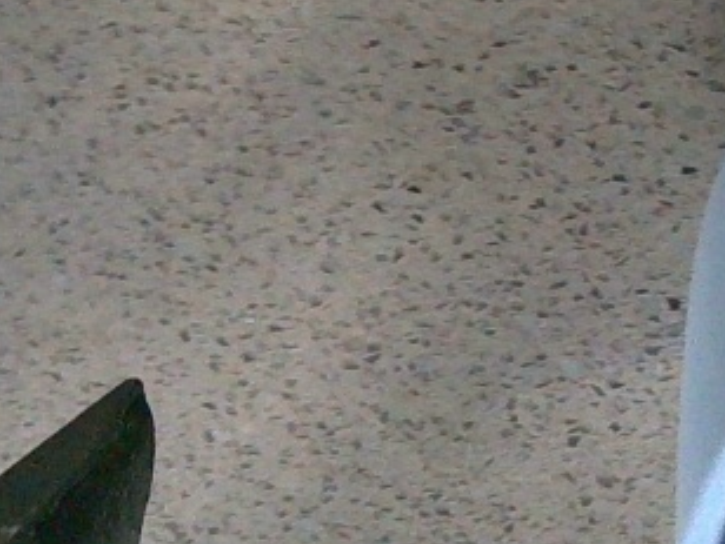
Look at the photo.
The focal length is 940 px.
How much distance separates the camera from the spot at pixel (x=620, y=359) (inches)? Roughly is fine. ~7 inches
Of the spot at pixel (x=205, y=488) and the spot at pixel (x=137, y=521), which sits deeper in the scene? the spot at pixel (x=205, y=488)
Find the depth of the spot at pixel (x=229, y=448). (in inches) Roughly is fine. ~9 inches
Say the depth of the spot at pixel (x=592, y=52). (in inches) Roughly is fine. ~6 inches
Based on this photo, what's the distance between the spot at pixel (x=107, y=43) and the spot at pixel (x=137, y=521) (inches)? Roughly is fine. ~5 inches
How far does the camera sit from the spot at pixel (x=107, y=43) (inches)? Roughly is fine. ~8 inches
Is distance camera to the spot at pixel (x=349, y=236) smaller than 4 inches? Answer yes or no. no
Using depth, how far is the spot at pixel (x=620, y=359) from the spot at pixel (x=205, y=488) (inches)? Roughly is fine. ~4 inches
